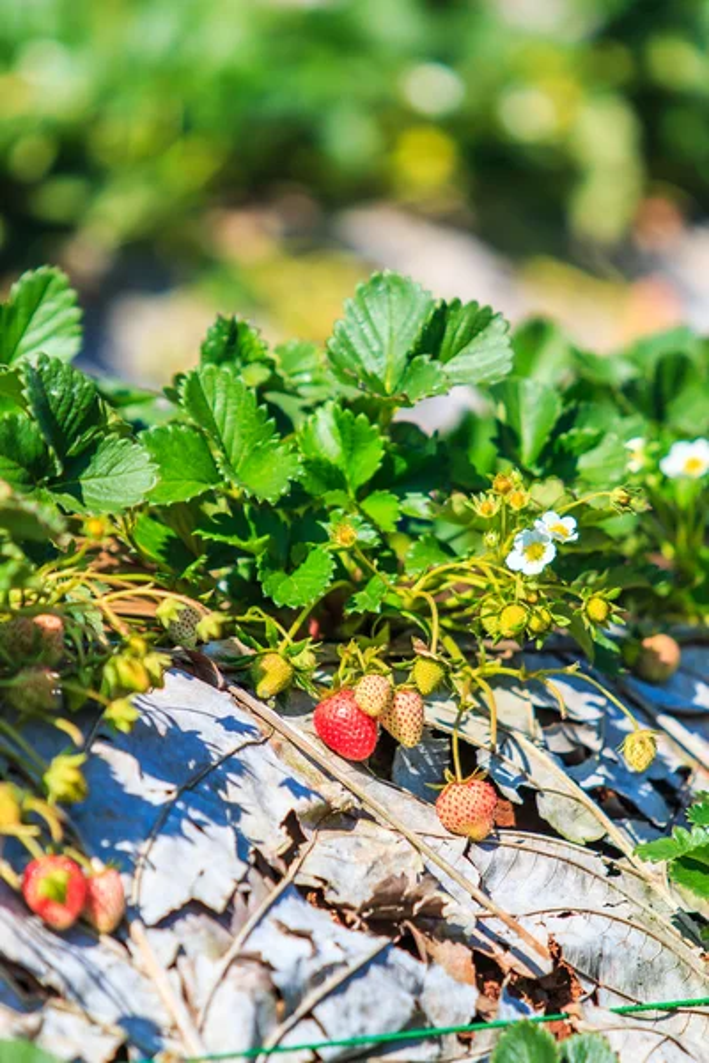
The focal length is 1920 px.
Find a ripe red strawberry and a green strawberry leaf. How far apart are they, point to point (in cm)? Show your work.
Ripe red strawberry: pixel (346, 727), depth ≈ 74.7 cm
Green strawberry leaf: pixel (240, 431), depth ≈ 78.5 cm
Gap in the image plane ≈ 12.5 cm
Depth gap = 78.5 - 74.7 = 3.8 cm
Distance = √(gap in the image plane² + depth gap²) = √(12.5² + 3.8²) = 13.1 cm
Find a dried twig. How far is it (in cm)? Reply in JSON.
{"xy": [385, 815], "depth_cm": 74.3}
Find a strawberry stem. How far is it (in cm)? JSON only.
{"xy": [458, 746], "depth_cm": 78.9}
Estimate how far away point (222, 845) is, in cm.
70.1
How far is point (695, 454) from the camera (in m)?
0.92
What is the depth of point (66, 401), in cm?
75.3
